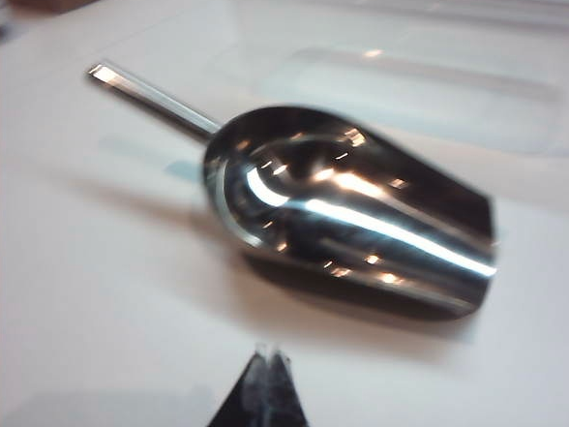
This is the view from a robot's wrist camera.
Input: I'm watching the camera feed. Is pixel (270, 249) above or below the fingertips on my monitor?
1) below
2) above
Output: 2)
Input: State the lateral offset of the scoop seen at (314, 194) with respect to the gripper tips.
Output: right: 0.6 inches
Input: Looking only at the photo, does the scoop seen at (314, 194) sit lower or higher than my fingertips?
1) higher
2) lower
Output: 1)
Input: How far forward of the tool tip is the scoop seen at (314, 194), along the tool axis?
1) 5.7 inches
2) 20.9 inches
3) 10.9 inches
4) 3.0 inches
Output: 1)
